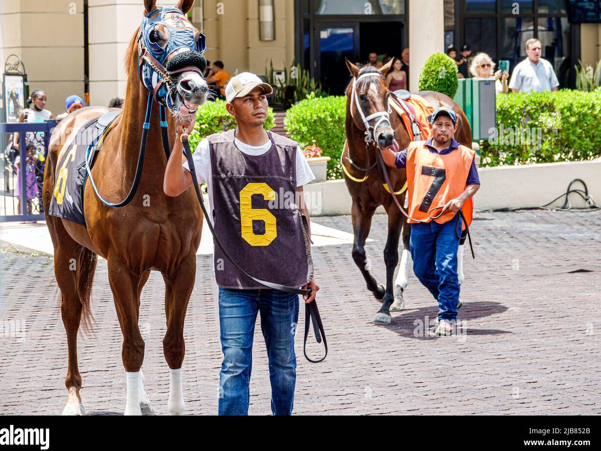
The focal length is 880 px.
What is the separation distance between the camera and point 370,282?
8545mm

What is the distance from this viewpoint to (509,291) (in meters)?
9.35

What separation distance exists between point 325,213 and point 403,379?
8507 millimetres

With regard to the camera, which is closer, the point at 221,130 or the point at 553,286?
the point at 553,286

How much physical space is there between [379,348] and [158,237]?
9.43ft

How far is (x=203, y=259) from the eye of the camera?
11.6m

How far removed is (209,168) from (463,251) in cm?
805

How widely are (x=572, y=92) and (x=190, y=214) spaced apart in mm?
12797

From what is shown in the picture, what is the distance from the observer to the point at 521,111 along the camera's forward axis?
15.5 m

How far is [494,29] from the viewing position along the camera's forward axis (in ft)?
85.1

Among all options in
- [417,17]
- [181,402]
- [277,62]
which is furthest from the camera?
[277,62]

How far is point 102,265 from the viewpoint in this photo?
37.1 feet

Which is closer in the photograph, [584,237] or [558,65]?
[584,237]

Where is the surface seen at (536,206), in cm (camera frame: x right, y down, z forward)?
(414, -34, 1542)

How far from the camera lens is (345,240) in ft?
40.9

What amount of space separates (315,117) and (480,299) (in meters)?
6.47

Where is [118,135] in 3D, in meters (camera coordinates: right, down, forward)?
(-1.05, -0.52, 5.07)

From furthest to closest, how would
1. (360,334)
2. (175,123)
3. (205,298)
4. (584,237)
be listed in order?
(584,237) > (205,298) > (360,334) > (175,123)

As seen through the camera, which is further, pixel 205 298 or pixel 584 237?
pixel 584 237

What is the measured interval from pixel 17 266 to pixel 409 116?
17.9 ft

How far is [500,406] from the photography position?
17.7 feet

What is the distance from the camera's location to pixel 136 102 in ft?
15.9

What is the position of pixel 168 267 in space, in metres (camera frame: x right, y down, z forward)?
(-0.74, 0.23, 4.92)
